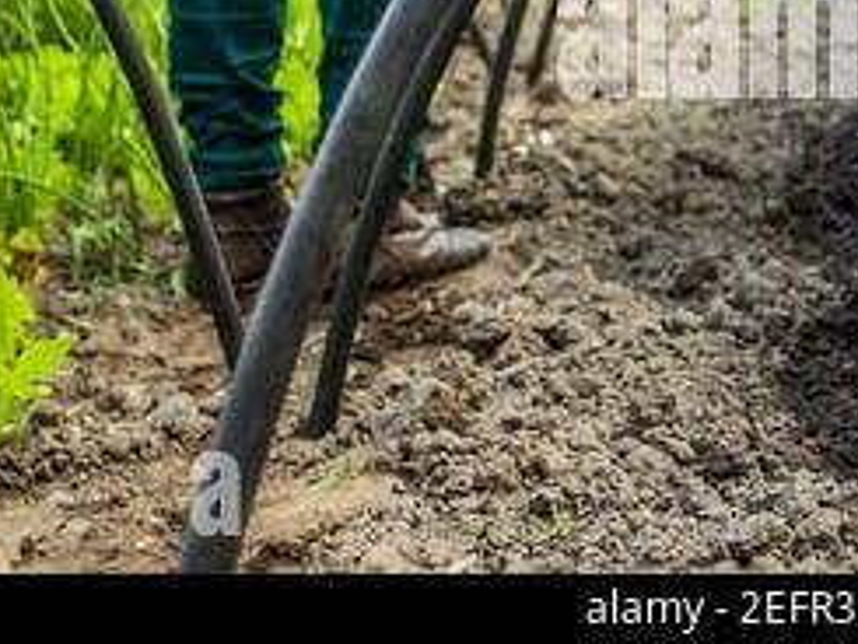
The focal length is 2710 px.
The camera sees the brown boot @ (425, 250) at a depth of two hundred sixty-two centimetres.
